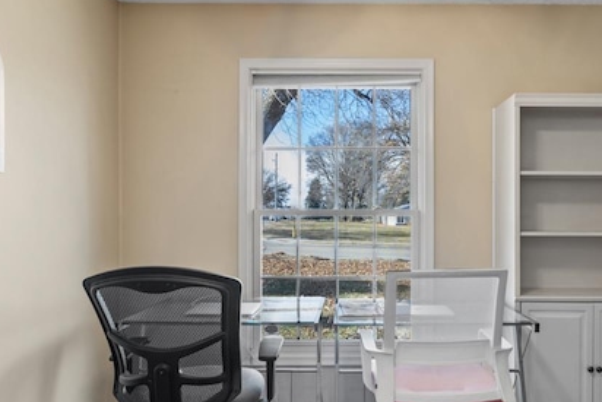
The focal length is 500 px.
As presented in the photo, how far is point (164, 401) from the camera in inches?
68.7

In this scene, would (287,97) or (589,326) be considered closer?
(589,326)

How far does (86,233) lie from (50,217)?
34cm

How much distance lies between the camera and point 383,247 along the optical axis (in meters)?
3.09

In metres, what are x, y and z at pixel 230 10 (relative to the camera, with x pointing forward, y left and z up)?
(3.15, 0.41, 1.13)

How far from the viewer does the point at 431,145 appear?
3012 millimetres

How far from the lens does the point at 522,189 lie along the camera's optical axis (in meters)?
2.91

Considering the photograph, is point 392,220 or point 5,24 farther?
point 392,220

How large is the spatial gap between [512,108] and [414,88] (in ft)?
2.08

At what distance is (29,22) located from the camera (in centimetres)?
231

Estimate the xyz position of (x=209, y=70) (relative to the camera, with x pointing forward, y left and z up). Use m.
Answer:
(3.14, 0.54, 0.77)

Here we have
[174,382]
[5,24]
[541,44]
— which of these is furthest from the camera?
[541,44]

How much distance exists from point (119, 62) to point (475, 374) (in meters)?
2.65

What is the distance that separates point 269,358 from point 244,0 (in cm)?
212

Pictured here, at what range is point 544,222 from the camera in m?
2.88

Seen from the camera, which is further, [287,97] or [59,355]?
[287,97]

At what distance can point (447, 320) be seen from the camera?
1851mm

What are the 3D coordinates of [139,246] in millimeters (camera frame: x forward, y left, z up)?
(3111, 968, -281)

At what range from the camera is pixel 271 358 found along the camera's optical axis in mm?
2019

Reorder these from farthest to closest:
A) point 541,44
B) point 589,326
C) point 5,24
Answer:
point 541,44 > point 589,326 > point 5,24

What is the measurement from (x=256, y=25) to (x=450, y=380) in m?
2.30

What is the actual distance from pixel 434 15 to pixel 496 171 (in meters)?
1.01

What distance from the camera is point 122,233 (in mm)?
3119
